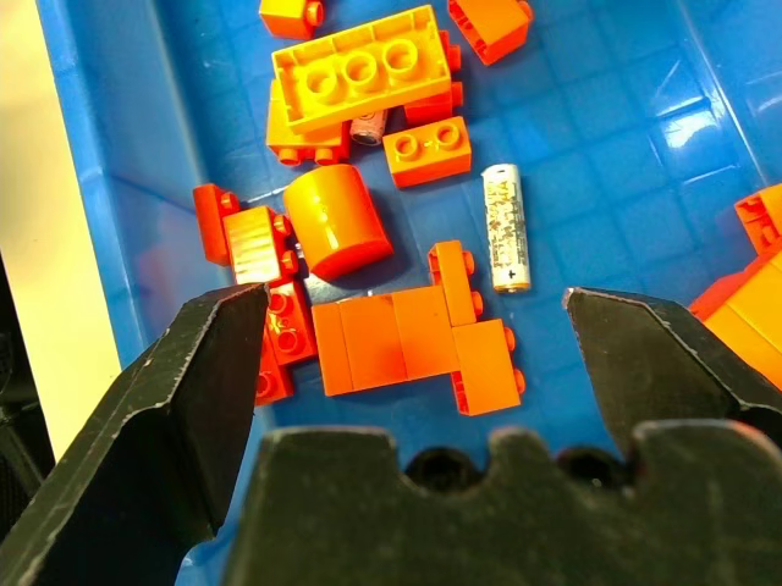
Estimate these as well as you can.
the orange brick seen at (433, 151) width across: 2 cm.
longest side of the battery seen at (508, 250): 4 cm.
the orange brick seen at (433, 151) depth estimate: 16 cm.
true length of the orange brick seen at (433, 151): 3 cm.
